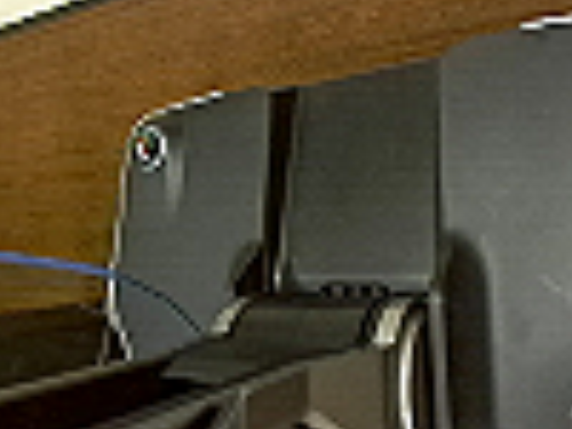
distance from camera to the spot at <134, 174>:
669 millimetres.
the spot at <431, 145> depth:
501 millimetres.
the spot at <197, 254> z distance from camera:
596 millimetres.
